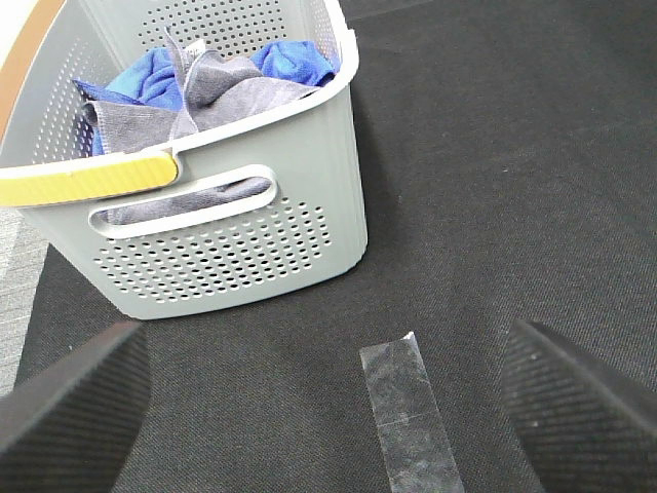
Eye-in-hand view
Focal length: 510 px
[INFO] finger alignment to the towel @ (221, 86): 90 mm left, 26 mm up
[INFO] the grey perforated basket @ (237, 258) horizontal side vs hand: left
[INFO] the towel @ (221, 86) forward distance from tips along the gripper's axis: 371 mm
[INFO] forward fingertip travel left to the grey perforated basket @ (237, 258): 244 mm
